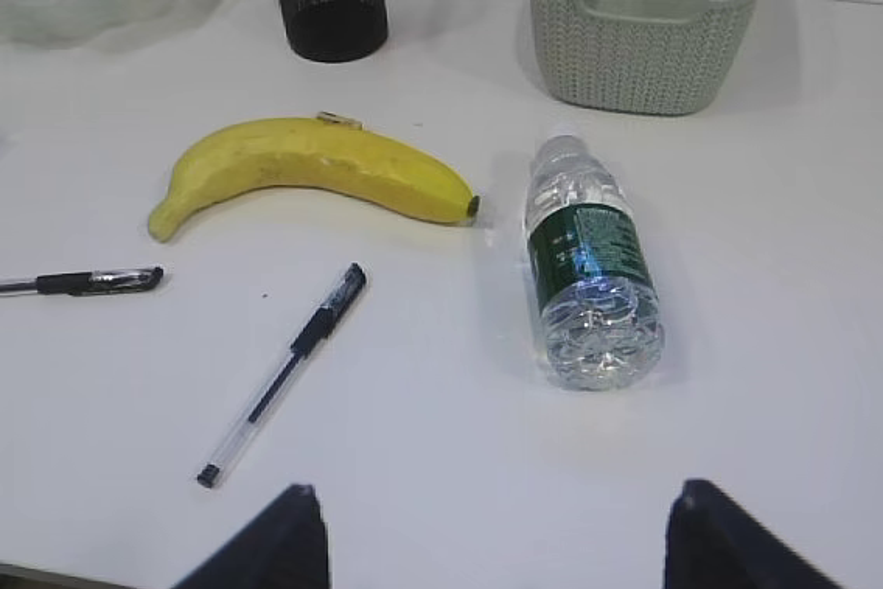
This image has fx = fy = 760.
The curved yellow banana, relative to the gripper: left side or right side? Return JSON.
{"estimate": "left"}
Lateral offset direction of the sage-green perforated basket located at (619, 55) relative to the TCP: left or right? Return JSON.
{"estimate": "right"}
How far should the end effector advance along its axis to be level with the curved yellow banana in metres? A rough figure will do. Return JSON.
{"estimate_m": 0.38}
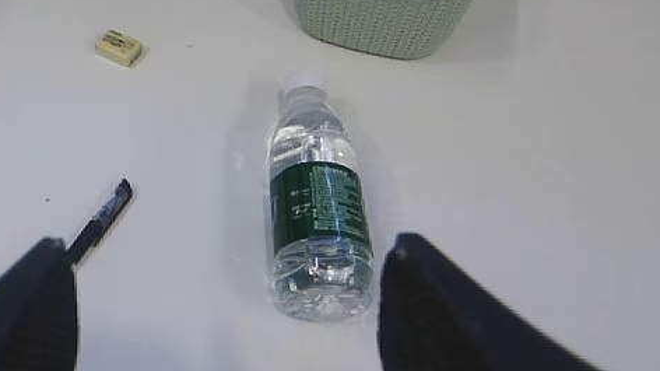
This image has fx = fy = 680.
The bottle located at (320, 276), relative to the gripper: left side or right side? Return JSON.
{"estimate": "right"}
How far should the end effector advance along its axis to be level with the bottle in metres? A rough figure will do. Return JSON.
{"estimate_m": 0.22}
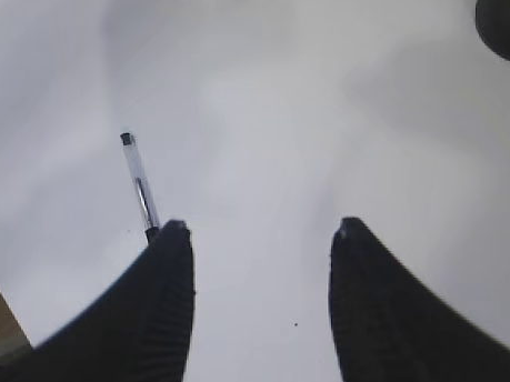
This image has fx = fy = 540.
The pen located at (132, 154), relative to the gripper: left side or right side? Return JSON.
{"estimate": "left"}
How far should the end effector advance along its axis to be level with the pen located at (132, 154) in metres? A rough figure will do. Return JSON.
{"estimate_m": 0.30}
